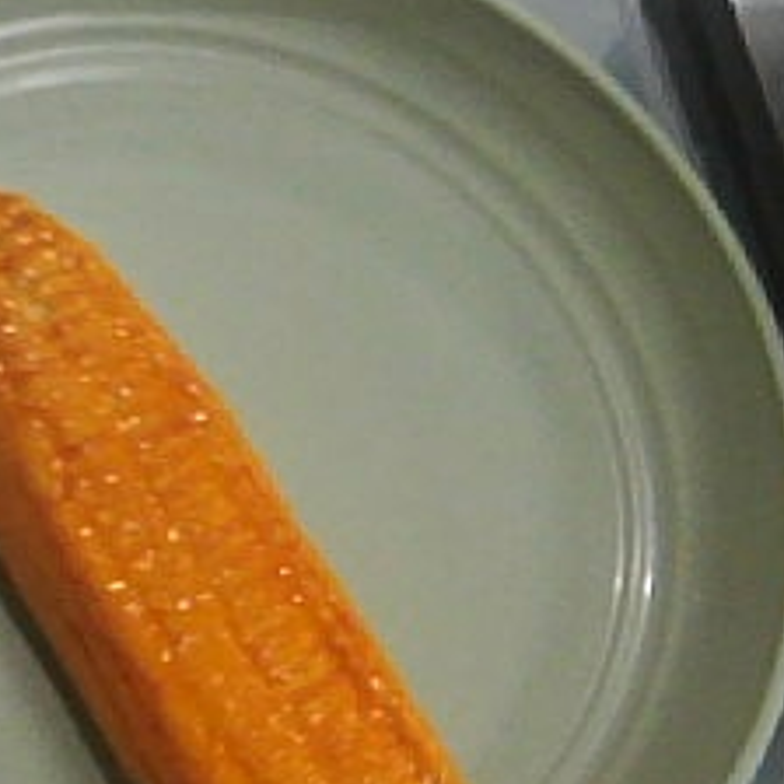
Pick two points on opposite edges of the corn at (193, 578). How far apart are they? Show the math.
Actual size ≈ 4.1 cm
Edges: (60, 662), (291, 517)
Size in the image = √((291 - 60)² + (662 - 517)²) = 273 px
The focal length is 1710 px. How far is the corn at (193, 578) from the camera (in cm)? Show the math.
Depth = focal length × actual size / size in the image = 1710 × 4.1 / 273 = 25.7 cm
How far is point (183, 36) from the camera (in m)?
0.309
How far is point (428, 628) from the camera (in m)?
0.284
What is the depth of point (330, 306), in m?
0.302
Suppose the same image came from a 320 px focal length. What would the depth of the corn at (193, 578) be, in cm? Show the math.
Depth = focal length × actual size / size in the image = 320 × 4.1 / 273 = 4.8 cm
